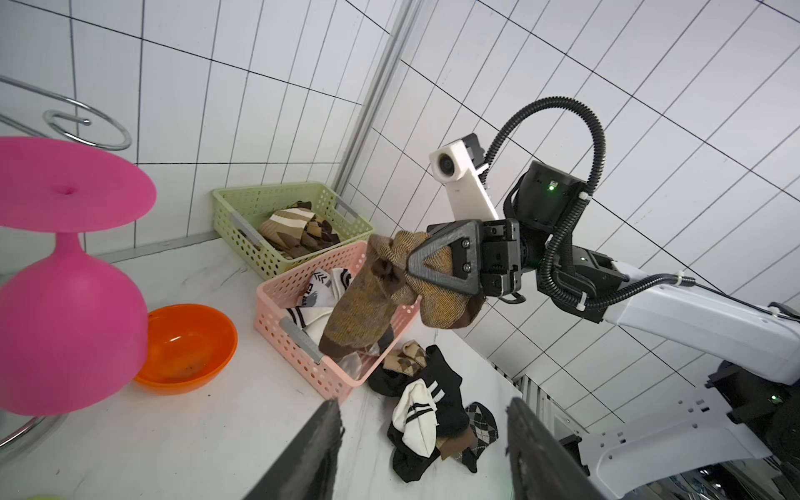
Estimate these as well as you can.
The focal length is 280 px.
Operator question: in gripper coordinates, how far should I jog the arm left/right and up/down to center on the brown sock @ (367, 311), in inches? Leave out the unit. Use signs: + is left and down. [1.7, 3.0]
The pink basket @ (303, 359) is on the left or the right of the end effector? left
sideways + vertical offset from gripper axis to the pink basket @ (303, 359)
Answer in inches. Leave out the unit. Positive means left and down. [6.6, 9.5]
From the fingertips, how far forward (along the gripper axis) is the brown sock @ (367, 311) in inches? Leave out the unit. 5.7
